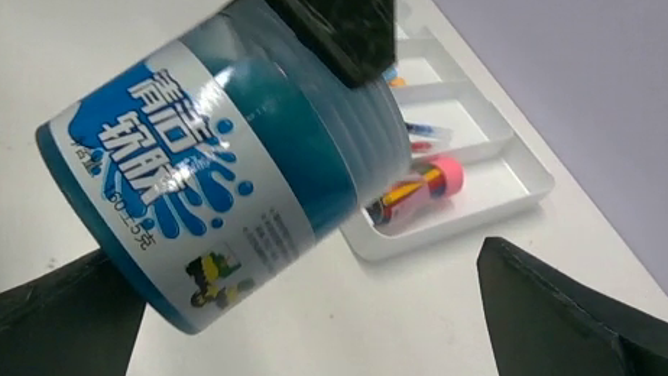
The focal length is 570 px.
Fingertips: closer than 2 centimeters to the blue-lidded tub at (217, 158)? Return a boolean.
False
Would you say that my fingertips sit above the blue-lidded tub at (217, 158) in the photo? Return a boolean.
False
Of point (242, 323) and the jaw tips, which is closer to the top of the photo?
The jaw tips
